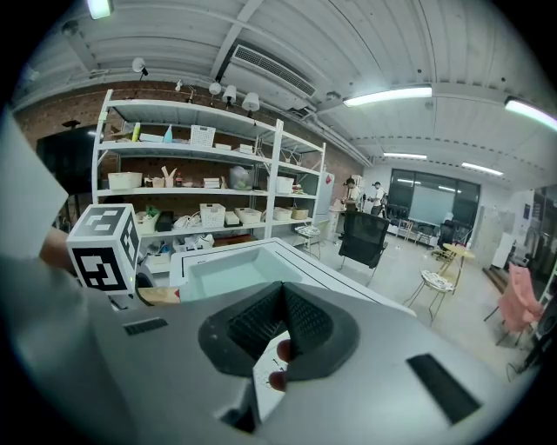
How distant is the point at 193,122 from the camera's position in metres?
1.274

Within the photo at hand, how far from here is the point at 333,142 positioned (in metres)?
3.085

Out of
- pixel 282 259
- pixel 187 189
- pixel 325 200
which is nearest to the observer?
pixel 282 259

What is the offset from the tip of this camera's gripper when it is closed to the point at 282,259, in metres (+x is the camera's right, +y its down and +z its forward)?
(0.011, 0.136, 0.492)

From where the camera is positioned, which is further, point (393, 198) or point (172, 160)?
point (393, 198)

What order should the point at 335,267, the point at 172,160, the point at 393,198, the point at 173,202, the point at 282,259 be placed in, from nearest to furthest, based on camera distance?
the point at 282,259, the point at 172,160, the point at 173,202, the point at 335,267, the point at 393,198

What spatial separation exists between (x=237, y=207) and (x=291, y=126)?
1968 millimetres

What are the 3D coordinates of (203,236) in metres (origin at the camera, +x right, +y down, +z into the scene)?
(-0.926, 0.211, 1.411)

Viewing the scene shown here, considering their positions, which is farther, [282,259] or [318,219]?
[318,219]

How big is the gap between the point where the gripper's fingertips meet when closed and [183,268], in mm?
483

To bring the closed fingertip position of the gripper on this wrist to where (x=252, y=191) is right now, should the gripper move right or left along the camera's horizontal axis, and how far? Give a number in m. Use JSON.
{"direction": "left", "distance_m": 0.344}

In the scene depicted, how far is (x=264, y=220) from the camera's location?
6.275ft

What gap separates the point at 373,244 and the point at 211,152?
1999mm

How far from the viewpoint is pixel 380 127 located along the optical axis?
89.56 inches

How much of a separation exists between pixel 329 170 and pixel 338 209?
3.655 ft

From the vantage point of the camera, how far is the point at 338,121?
8.477ft

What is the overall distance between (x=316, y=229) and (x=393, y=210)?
434.8 cm

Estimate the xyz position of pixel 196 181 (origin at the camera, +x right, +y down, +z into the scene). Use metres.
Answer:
(-1.255, -0.558, 1.696)

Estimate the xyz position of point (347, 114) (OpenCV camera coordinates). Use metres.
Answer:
(1.422, -2.263, 2.209)

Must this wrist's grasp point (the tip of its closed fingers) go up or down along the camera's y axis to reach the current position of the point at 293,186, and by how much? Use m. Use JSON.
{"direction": "up", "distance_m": 0.584}

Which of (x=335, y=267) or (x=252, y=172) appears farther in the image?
(x=335, y=267)

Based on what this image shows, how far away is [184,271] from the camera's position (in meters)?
0.393

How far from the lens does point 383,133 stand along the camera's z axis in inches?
97.77

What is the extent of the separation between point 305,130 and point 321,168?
117.1 centimetres

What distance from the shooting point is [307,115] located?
2.065 metres

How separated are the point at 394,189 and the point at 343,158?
102.34 inches

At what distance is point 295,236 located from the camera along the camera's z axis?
2647 millimetres
